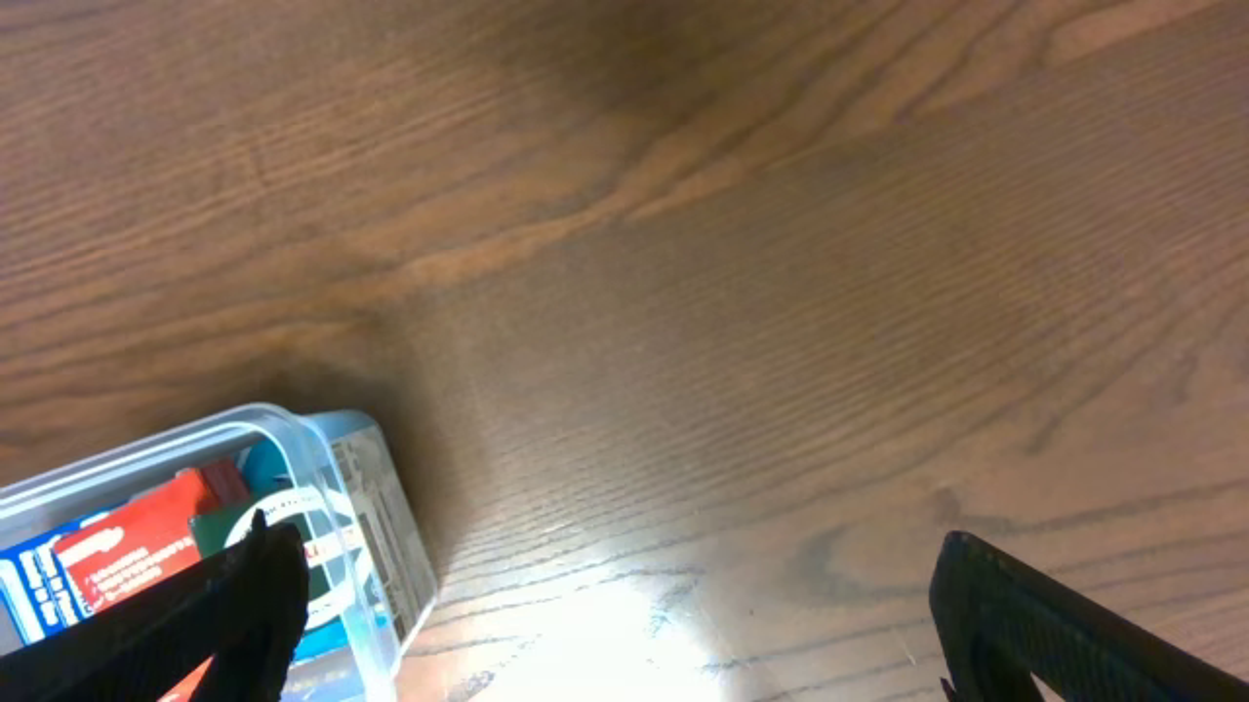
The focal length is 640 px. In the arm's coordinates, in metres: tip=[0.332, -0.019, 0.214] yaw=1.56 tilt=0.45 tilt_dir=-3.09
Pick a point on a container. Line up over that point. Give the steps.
Container: at (319, 451)
Spot straight below the gripper: (634, 429)
Gap right in the image ~ -0.126 m
Gap up in the image ~ -0.002 m
Image right, in the arm's axes = (cos(yaw), sin(yaw)) = (cos(1.56), sin(1.56)) = (0.011, 1.000)
Image up, in the arm's axes = (-sin(yaw), cos(yaw)) = (-1.000, 0.011)
Move = gap right * image right + gap up * image up = -0.126 * (0.011, 1.000) + (-0.002) * (-1.000, 0.011) = (0.001, -0.126) m
Goal = tip + move = (0.332, -0.019) + (0.001, -0.126) = (0.333, -0.145) m
Distance to move = sqrt(0.001**2 + (-0.126)**2) = 0.126 m
Lined up before moving (within 0.02 m)? 0.126 >= 0.02, so no
